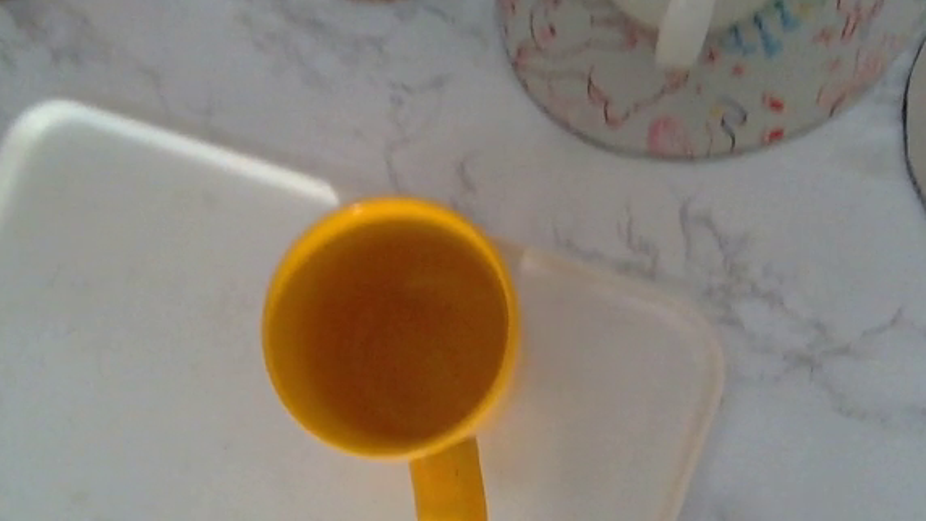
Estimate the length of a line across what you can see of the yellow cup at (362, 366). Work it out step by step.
Real span ~ 7.6 cm
Endpoints: (264, 349), (504, 392)
Span in the image = sqrt((504 - 264)**2 + (392 - 349)**2) = 244 px
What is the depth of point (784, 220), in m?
0.268
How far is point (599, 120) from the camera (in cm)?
28.8
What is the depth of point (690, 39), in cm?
23.3
